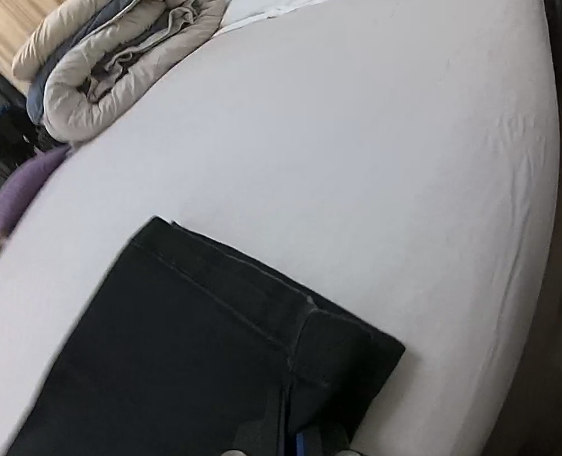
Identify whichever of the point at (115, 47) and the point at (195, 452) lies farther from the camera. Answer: the point at (115, 47)
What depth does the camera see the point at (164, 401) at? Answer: approx. 14.4 centimetres
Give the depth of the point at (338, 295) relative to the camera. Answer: approx. 15.0 centimetres
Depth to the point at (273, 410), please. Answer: approx. 9.5 centimetres
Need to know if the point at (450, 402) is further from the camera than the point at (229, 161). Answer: no
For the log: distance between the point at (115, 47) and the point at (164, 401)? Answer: approx. 106.2 centimetres
